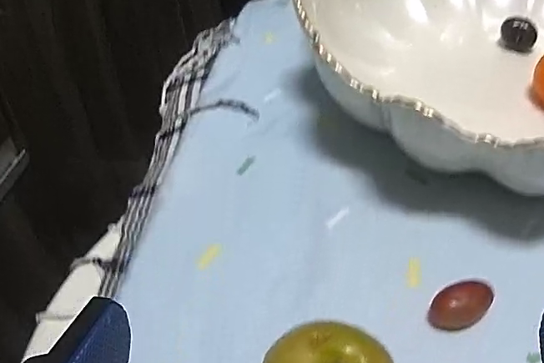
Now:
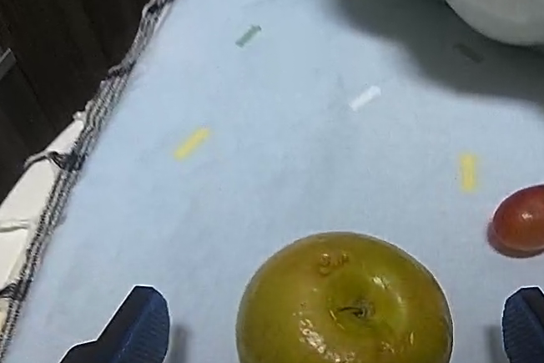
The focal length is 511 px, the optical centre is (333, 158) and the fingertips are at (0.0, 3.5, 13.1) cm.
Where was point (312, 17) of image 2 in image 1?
[295, 149]
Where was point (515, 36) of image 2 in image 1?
[449, 167]
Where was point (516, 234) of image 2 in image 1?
[447, 316]
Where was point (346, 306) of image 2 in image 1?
out of view
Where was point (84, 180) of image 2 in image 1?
[127, 283]
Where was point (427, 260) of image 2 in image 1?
[380, 337]
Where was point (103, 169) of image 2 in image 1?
[143, 276]
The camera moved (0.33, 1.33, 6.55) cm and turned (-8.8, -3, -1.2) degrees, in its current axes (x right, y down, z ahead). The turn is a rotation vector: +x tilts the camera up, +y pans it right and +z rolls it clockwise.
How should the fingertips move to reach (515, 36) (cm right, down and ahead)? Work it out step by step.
In image 1: (449, 167)
Lens distortion: too large to triangulate
Estimated depth ~ 17.2 cm
Right of the camera ~ 6.6 cm
Down from the camera ~ -4.4 cm
From the fingertips = (right, down, depth) - fingertips = (6.6, -4.4, 17.2) - (0.0, 3.5, 13.1) = (6.6, -7.9, 4.1) cm
Between the fingers? no
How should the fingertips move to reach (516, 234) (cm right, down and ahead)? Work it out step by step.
In image 1: (447, 316)
Lens distortion: small
With the camera's turn undone = (447, 316) rotated by (8.8, 3, 1.2) degrees = (468, 237)
Shift in x = 468 - 516 = -48 px
Pixels from centre = 468 - 333 = 135 px
Depth = (focal length * move right - pixels from centre * move ahead) / shift = (511 * 0.33 - 135 * 6.55) / (-48) = (168.63 - 884.25) / (-48) = -715.62 / (-48) = 14.9 cm
Right of the camera ~ 5.7 cm
Down from the camera ~ 2.3 cm
From the fingertips = (right, down, depth) - fingertips = (5.7, 2.3, 14.9) - (0.0, 3.5, 13.1) = (5.7, -1.2, 1.8) cm
Between the fingers? no
